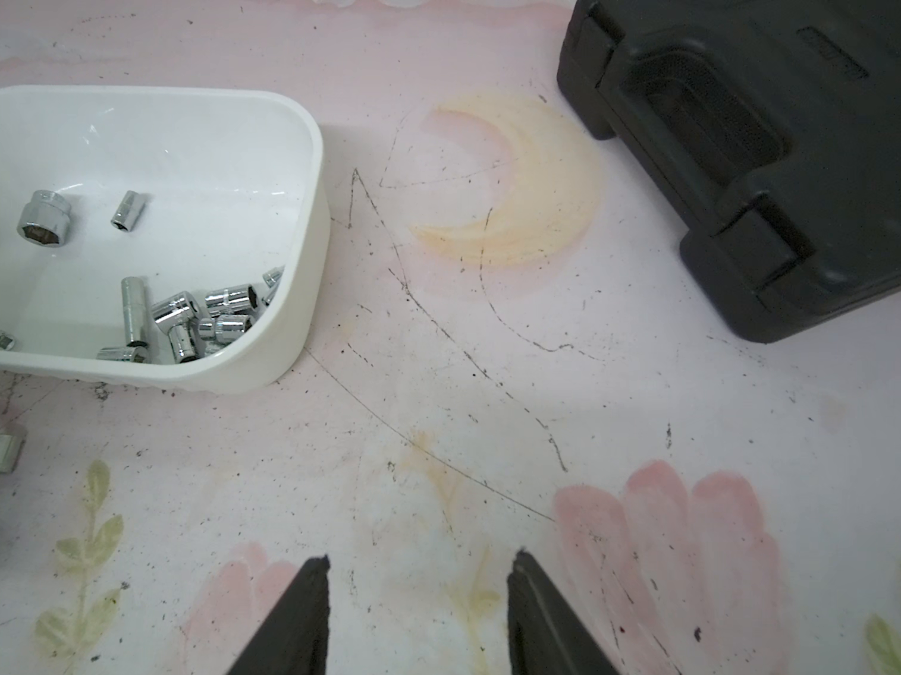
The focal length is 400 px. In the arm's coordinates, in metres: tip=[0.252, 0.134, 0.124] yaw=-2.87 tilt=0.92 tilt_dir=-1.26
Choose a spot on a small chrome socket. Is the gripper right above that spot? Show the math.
Small chrome socket: pixel (44, 221)
Going straight down, the gripper lands at: (425, 568)
Offset right in the image ≈ -0.252 m
Offset up in the image ≈ 0.192 m
Image right, in the arm's axes = (cos(yaw), sin(yaw)) = (cos(-2.87), sin(-2.87)) = (-0.963, -0.268)
Image up, in the arm's axes = (-sin(yaw), cos(yaw)) = (0.268, -0.963)
Move = offset right × image right + offset up × image up = -0.252 × (-0.963, -0.268) + 0.192 × (0.268, -0.963) = (0.294, -0.117) m
Goal = tip + move = (0.252, 0.134) + (0.294, -0.117) = (0.546, 0.017) m
Distance to move = √(0.294² + (-0.117)²) = 0.316 m
Lined up (within 0.02 m)? 0.316 ≥ 0.02, so no
